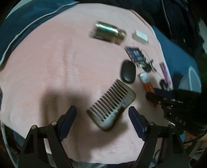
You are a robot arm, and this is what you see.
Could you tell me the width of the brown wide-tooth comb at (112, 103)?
~0.047 m
